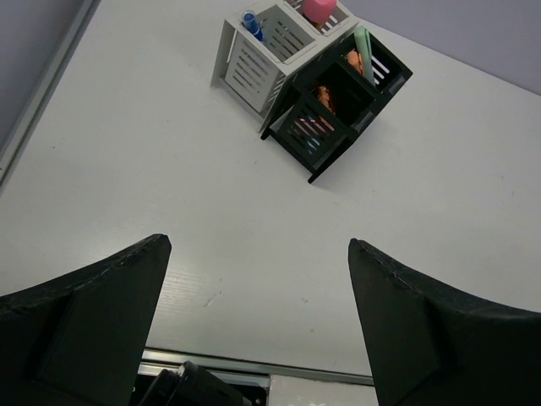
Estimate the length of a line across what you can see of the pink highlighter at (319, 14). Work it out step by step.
Physical size ~ 3.8 cm
Endpoints: (303, 14), (330, 14)
Size in pixels = 330 - 303 = 27 px
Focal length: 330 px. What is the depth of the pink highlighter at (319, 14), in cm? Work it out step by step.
Depth = focal length * physical size / size in pixels = 330 * 3.8 / 27 = 46.4 cm
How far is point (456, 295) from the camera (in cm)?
8.2
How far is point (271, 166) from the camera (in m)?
0.509
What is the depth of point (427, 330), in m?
0.074
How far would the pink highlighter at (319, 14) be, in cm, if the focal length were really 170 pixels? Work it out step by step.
Depth = focal length * physical size / size in pixels = 170 * 3.8 / 27 = 23.9 cm
